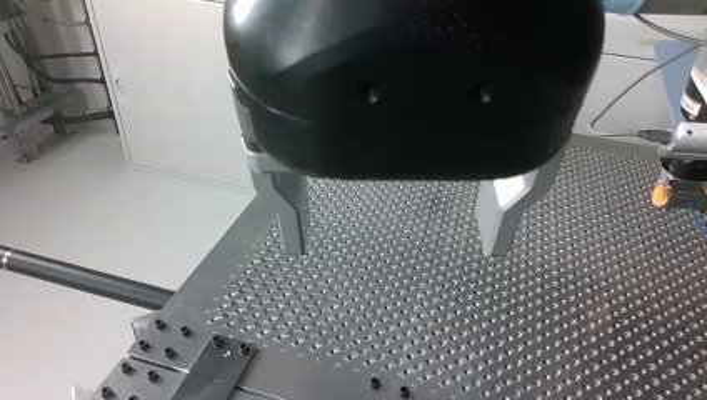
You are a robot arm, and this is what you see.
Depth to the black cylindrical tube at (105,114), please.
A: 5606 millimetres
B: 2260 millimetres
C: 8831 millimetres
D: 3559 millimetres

B

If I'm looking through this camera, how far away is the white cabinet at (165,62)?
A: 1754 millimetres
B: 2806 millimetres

A

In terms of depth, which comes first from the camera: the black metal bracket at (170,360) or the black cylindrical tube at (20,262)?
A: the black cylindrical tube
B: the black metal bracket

B

